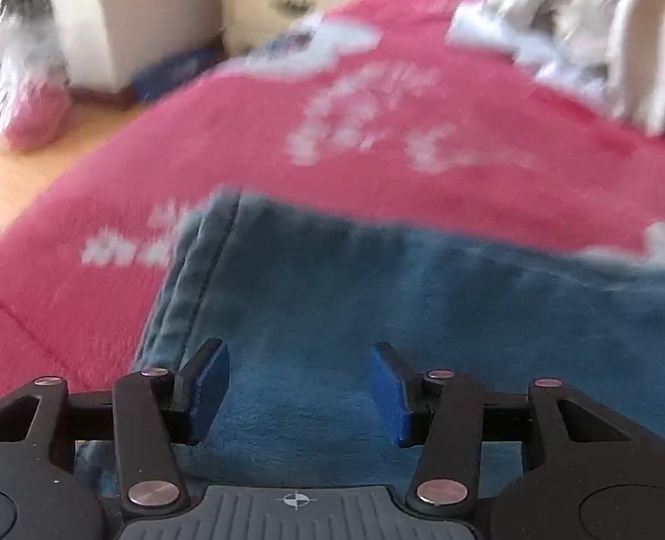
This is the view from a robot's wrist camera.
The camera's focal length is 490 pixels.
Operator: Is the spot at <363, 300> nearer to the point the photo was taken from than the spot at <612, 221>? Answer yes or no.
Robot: yes
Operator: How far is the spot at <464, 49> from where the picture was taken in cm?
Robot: approximately 50.4 centimetres
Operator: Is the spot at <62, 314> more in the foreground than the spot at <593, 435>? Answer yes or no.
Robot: no
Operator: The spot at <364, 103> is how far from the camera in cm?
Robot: approximately 39.5 centimetres
